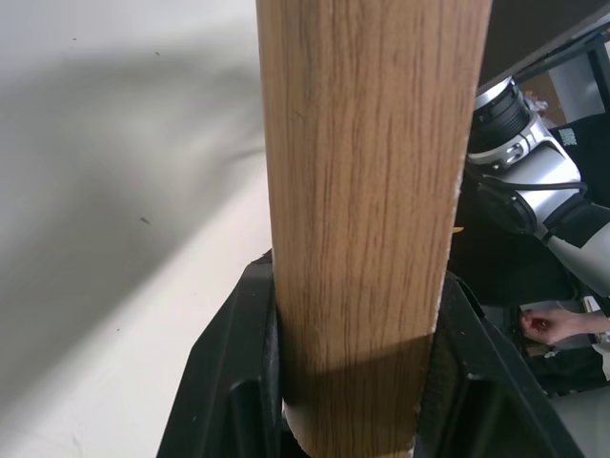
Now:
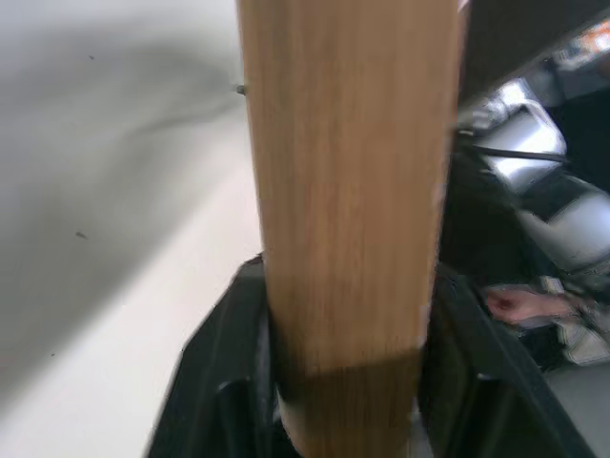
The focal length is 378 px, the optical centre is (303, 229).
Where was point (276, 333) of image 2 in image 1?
on the gripper
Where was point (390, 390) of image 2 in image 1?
on the gripper
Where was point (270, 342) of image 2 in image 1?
on the gripper
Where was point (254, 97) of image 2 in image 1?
moved
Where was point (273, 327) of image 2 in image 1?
on the gripper
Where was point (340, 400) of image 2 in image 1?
on the gripper
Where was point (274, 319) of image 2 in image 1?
on the gripper
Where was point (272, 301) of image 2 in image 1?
on the gripper
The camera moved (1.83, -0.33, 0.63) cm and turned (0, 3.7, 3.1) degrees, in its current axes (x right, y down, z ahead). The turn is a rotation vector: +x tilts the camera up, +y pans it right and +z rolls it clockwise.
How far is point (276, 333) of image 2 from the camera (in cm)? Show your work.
In image 1: it moves with the camera, so can't triangulate
Depth ~ 7.4 cm
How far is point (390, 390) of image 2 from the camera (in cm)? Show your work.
In image 1: it moves with the camera, so can't triangulate
Depth ~ 7.3 cm
